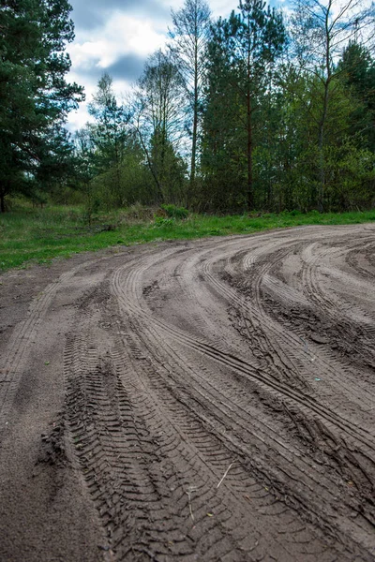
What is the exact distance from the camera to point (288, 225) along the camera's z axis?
12.7 meters

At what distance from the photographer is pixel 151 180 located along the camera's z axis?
21641 millimetres

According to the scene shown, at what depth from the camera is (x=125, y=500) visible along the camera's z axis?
5.27ft

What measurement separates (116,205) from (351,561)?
76.3 ft

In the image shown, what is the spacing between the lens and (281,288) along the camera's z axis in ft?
15.9

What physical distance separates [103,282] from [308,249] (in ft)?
15.3

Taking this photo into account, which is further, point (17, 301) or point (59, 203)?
point (59, 203)

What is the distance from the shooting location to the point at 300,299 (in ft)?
14.1

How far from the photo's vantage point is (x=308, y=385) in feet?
8.07

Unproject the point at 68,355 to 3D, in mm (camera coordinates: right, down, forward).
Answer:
(-1097, 689, 3078)

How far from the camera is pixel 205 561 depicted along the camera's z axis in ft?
4.34

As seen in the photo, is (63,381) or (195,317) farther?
(195,317)

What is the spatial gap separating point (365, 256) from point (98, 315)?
538 cm

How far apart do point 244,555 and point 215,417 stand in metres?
0.86

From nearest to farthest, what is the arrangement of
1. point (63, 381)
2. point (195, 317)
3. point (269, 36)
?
1. point (63, 381)
2. point (195, 317)
3. point (269, 36)

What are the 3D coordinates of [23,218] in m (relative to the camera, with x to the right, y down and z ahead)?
(-8.49, -3.23, 17.27)

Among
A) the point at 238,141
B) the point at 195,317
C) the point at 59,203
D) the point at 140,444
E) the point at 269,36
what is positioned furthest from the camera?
the point at 59,203

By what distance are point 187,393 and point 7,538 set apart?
1.28 metres

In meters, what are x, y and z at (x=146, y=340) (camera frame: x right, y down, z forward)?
(-0.41, 0.60, 3.35)

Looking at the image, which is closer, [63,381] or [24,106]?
[63,381]

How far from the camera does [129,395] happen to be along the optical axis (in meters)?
2.44

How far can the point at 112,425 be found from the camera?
6.98 feet

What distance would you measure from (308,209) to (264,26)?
28.4ft
